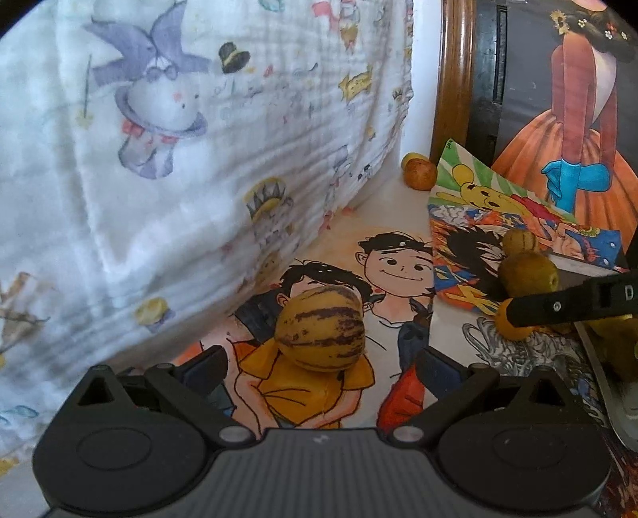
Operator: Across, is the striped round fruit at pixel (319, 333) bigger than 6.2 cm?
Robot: No.
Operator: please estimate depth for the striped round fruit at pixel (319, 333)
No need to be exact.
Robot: ~15 cm.
